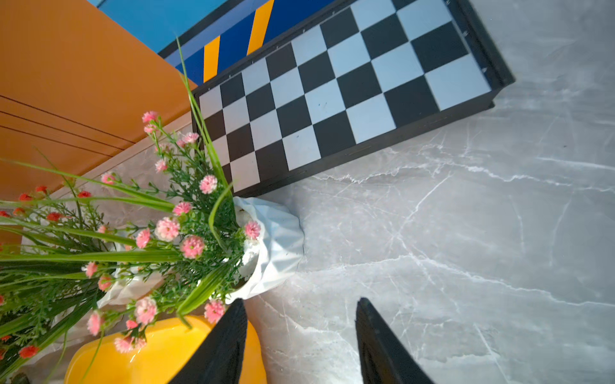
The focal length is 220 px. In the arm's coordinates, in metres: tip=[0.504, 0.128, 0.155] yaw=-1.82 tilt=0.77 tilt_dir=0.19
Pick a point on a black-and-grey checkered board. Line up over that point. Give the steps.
Black-and-grey checkered board: pixel (381, 67)
Where the gripper would land: (354, 270)
Offset right in the image ≈ 0.041 m
Offset up in the image ≈ 0.179 m
Image right, in the arm's axes = (cos(yaw), sin(yaw)) = (cos(-1.82), sin(-1.82)) = (-0.247, -0.969)
Image up, in the arm's axes = (-sin(yaw), cos(yaw)) = (0.969, -0.247)
Move = offset right × image right + offset up × image up = 0.041 × (-0.247, -0.969) + 0.179 × (0.969, -0.247) = (0.163, -0.084) m
New position = tip + move = (0.504, 0.128) + (0.163, -0.084) = (0.667, 0.044) m
Distance to move = √(0.163² + (-0.084)²) = 0.183 m
Already lined up (within 0.02 m)? 0.183 ≥ 0.02, so no
